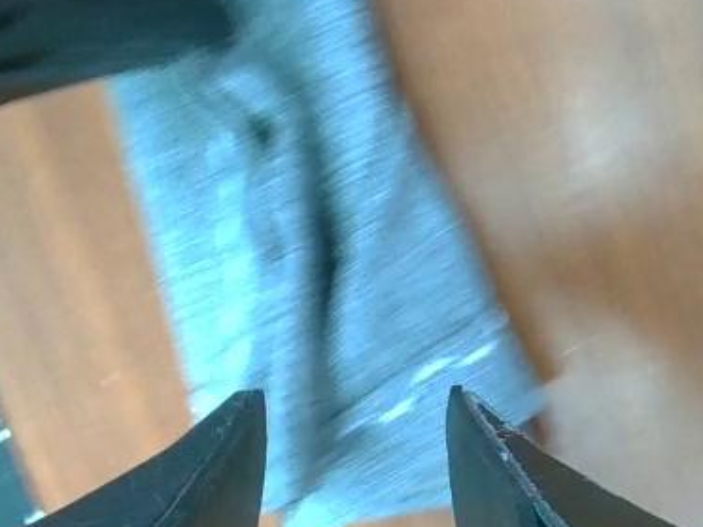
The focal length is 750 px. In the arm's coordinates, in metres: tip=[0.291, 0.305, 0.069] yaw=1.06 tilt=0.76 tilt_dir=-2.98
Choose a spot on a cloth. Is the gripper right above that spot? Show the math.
Cloth: at (327, 286)
Where the gripper would land: (448, 339)
Gap right in the image: about -0.031 m
Gap up in the image: about 0.012 m
Image right, in the arm's axes = (cos(yaw), sin(yaw)) = (cos(1.06), sin(1.06)) = (0.489, 0.872)
Image up, in the arm's axes = (-sin(yaw), cos(yaw)) = (-0.872, 0.489)
Move = gap right * image right + gap up * image up = -0.031 * (0.489, 0.872) + 0.012 * (-0.872, 0.489) = (-0.026, -0.021) m
Target = tip + move = (0.291, 0.305) + (-0.026, -0.021) = (0.265, 0.284) m
Length of the move = sqrt((-0.026)^2 + (-0.021)^2) = 0.033 m
Lined up (within 0.02 m)? 0.033 >= 0.02, so no
